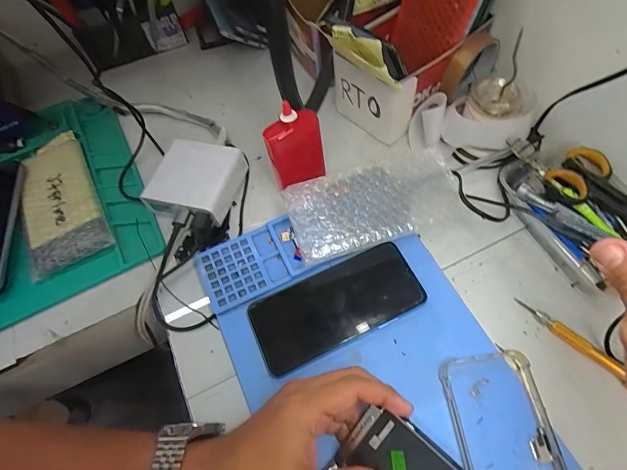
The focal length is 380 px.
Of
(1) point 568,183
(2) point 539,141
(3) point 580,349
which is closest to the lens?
(3) point 580,349

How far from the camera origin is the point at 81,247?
1.409ft

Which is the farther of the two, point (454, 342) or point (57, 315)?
point (57, 315)

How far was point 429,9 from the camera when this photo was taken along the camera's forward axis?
0.424m

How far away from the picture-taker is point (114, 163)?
0.505m

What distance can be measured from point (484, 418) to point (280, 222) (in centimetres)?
26.5

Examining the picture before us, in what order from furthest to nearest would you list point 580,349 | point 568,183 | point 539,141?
1. point 539,141
2. point 568,183
3. point 580,349

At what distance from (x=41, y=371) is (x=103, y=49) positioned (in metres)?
0.476

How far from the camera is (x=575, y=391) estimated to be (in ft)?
1.045

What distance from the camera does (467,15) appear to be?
40.1cm

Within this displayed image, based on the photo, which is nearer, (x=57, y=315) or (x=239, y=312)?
(x=239, y=312)

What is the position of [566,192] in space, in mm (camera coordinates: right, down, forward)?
(264, -45, 377)

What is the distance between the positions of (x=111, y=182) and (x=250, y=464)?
37.9cm

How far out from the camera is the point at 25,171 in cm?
49.3

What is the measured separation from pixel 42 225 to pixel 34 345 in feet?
0.430

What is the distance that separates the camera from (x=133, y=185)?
0.479 m

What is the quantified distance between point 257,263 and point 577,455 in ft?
1.082

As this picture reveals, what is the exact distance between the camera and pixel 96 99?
55.7 centimetres

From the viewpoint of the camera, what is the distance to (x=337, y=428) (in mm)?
310

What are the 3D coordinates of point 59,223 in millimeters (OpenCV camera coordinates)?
(-280, -13, 443)

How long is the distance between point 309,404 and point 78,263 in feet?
1.031

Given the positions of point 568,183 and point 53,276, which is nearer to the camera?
point 568,183

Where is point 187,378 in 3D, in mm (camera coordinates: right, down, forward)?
(-116, 134, 363)
